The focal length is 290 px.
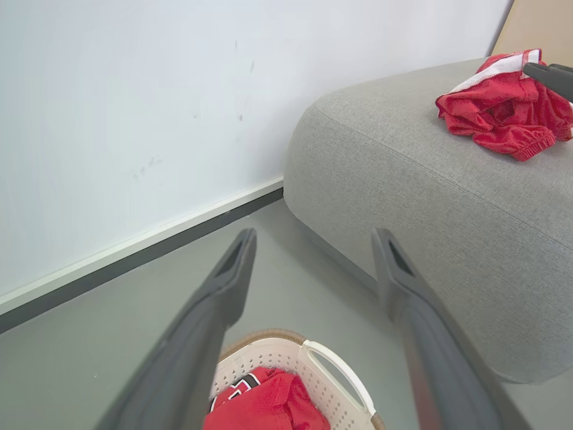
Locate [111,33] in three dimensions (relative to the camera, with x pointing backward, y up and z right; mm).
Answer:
(-386, 234, -225)

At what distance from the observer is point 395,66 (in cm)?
80.8

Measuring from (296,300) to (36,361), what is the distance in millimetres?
442

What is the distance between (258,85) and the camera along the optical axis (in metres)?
0.565

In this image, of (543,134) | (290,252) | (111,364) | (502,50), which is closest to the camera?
(543,134)

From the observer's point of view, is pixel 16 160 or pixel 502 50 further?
pixel 502 50

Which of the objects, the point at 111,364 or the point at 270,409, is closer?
the point at 270,409

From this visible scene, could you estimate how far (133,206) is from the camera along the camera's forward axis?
0.530 m

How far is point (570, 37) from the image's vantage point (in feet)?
2.819

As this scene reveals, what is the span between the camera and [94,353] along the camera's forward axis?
1.558ft

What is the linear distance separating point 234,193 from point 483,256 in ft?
1.668

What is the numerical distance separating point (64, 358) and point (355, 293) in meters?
0.523

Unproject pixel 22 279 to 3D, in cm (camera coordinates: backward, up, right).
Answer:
(-46.8, -10.2, -42.0)

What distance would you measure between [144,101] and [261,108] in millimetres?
223

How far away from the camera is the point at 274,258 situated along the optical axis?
0.645 m

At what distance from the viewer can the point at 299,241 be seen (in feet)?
2.234

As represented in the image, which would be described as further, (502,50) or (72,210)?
(502,50)

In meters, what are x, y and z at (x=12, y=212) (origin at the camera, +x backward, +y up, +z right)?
(-0.415, 0.003, -0.383)

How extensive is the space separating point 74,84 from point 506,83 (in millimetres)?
561

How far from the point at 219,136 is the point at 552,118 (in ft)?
1.728

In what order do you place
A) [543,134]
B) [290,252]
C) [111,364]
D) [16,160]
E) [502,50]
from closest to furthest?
[543,134]
[16,160]
[111,364]
[290,252]
[502,50]

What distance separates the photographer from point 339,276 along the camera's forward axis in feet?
2.018

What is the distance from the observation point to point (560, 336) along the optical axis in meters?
0.294
